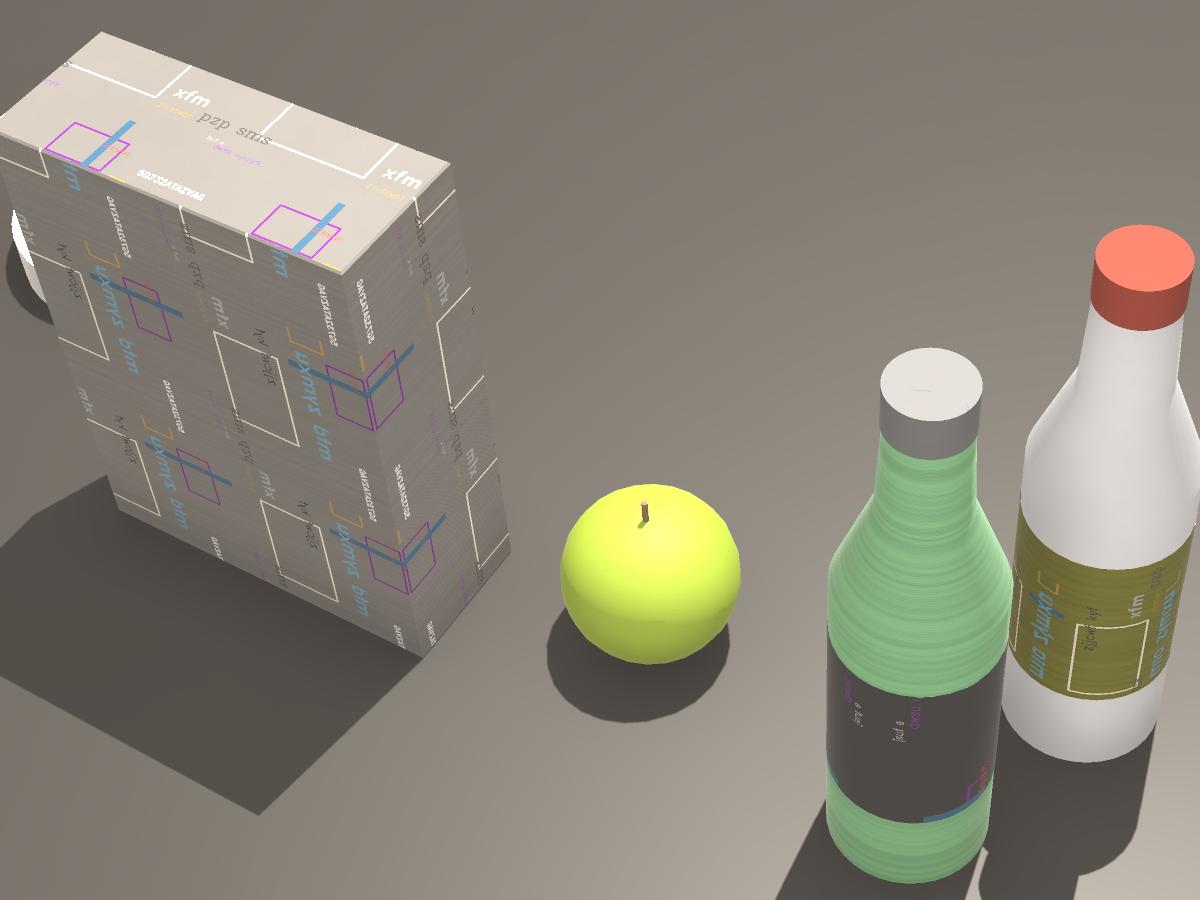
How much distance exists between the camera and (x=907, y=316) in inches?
39.90

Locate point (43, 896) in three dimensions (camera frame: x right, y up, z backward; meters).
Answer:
(-0.207, -0.166, -0.842)

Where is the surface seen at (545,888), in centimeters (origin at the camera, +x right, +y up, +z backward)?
(-2.0, -16.1, -82.9)

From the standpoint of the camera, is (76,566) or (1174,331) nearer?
(1174,331)

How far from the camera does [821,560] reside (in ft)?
3.03

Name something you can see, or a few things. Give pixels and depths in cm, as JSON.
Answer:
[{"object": "bottle", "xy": [917, 637], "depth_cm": 71.5}]

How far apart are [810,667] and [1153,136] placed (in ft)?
1.17

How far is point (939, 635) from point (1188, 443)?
11.0 cm

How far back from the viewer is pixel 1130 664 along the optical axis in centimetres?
80.6

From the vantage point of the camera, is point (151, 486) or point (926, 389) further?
point (151, 486)

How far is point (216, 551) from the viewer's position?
3.091 ft

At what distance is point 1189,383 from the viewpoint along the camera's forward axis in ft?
3.20

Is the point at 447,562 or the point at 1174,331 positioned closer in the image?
the point at 1174,331

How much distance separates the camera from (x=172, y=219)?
2.567 ft

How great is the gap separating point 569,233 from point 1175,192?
283 millimetres

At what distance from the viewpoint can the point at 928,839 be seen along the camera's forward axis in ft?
2.62

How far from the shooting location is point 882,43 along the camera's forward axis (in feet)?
3.75

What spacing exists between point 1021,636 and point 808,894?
0.12 m
